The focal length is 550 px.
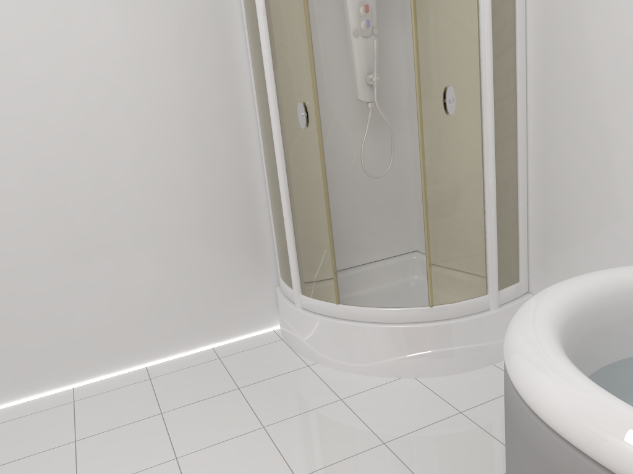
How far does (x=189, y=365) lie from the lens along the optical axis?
2.65m

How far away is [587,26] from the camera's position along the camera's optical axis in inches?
75.1

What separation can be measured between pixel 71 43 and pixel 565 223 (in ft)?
7.06

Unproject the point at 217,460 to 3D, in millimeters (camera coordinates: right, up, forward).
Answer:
(-349, -789, 1929)

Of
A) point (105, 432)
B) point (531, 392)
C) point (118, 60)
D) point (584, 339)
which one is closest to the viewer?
point (531, 392)

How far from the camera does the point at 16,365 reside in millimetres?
2447

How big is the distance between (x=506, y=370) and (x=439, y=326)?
3.36ft

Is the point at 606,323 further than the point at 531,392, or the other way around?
the point at 606,323

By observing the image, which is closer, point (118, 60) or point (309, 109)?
point (309, 109)

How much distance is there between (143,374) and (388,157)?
5.51ft

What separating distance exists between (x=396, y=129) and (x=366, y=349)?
4.15 ft

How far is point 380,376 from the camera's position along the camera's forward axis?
92.4 inches

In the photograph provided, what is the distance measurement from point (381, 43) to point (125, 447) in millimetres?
2225

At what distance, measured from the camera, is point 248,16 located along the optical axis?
7.90 ft

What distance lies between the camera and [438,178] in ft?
6.94

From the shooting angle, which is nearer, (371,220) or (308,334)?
(308,334)

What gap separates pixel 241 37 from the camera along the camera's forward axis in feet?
8.42

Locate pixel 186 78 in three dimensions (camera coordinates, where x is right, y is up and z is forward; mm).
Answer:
(-594, 724, 2503)

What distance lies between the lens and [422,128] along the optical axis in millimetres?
2058

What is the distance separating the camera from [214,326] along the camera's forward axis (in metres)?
2.80

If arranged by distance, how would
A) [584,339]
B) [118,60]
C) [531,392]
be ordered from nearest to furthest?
[531,392], [584,339], [118,60]

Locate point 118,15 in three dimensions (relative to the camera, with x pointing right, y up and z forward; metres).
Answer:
(-0.84, 0.95, 2.34)

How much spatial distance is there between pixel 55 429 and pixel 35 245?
2.56ft
